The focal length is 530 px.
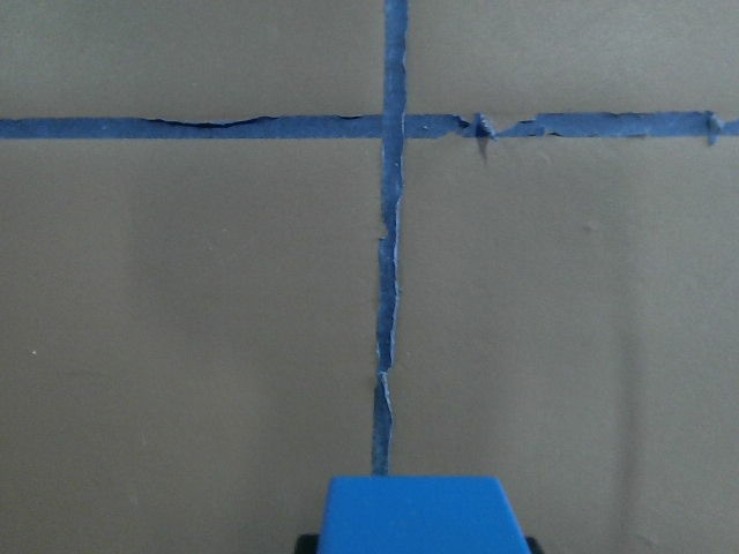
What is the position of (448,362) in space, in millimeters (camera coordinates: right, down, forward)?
(33, 37, 224)

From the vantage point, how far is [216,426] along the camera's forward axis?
24.0 centimetres

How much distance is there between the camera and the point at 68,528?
0.251m

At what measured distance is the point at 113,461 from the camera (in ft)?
0.811

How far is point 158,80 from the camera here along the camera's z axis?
0.797ft

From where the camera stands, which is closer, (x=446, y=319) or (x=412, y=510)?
(x=412, y=510)

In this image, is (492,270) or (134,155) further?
(134,155)

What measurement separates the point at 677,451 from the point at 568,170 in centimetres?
12.0

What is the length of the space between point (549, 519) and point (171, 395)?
6.75 inches

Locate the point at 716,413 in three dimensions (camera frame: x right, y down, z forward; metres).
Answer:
(0.135, 0.054, 0.209)

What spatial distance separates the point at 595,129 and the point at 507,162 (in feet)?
0.120

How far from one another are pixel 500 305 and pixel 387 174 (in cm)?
7.3

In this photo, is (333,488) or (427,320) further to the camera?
(427,320)

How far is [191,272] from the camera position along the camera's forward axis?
0.241 metres

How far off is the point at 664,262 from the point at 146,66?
0.239 metres

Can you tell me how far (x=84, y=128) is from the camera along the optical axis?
0.248m

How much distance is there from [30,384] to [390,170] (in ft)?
0.650

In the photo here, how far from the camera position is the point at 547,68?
218mm

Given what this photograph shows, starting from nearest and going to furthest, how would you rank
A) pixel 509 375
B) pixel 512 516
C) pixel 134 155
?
1. pixel 512 516
2. pixel 509 375
3. pixel 134 155

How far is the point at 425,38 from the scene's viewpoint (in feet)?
0.738

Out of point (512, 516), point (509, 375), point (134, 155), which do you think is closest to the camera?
point (512, 516)

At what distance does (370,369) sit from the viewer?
0.750 feet

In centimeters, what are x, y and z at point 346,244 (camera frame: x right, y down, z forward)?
(-1.0, -1.3, 23.0)
